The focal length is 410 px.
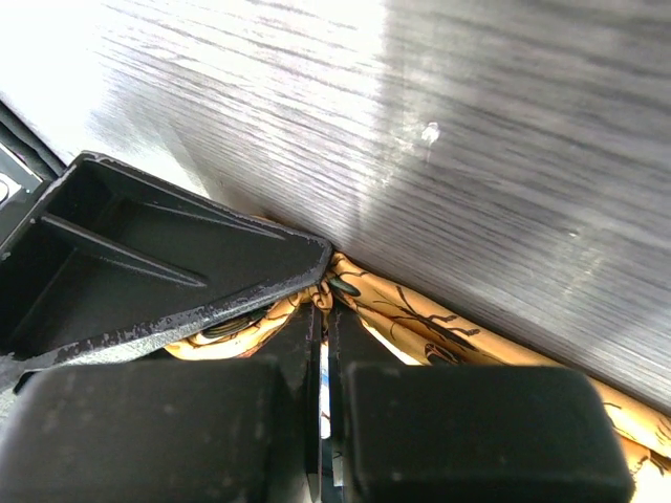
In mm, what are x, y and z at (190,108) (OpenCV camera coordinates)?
(-38, -37, 106)

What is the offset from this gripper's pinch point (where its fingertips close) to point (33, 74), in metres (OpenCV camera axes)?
(-0.119, -0.089, 0.013)

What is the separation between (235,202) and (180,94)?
0.047 meters

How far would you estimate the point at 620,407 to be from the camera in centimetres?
3.2

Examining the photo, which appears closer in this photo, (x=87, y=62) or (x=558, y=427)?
(x=558, y=427)

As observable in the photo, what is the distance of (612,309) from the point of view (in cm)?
7.2

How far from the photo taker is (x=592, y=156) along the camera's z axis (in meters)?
0.051

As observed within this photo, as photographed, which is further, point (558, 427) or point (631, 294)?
point (631, 294)

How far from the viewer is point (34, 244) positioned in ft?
0.368

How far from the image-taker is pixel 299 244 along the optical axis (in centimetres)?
12.2

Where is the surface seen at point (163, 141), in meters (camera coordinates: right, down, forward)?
(-0.059, -0.037, 0.138)

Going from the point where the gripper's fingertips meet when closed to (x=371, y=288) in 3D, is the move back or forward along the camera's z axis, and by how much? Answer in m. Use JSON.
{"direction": "back", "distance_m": 0.033}

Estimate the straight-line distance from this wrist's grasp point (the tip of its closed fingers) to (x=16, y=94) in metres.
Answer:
0.198

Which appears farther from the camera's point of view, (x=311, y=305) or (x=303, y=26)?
(x=311, y=305)

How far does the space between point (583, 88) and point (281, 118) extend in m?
0.057

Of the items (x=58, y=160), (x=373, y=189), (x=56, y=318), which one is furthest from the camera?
(x=58, y=160)

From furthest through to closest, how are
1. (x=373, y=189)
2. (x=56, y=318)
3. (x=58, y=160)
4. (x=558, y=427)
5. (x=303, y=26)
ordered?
(x=58, y=160) → (x=56, y=318) → (x=373, y=189) → (x=303, y=26) → (x=558, y=427)

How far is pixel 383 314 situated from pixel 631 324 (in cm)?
6.1

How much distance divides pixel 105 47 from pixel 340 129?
0.244 feet

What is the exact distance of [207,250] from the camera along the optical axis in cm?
12.3

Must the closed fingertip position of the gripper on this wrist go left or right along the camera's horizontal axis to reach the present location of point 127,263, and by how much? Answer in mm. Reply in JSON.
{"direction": "left", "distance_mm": 59}

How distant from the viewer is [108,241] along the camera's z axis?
0.117 metres

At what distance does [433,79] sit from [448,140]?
11mm

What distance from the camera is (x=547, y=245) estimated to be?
69 millimetres

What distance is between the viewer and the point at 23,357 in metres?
0.108

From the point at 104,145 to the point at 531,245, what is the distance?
0.616ft

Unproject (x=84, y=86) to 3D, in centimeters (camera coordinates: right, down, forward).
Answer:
(-8.7, -5.7, 14.0)
